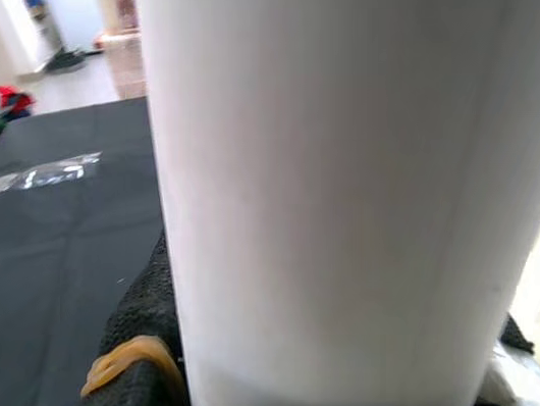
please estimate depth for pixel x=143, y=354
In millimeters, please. 64mm
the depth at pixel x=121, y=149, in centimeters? 49.8cm
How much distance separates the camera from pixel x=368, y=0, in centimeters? 3.8cm
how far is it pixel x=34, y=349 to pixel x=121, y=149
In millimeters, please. 276mm
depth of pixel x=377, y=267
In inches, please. 2.0in
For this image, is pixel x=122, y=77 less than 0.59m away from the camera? No
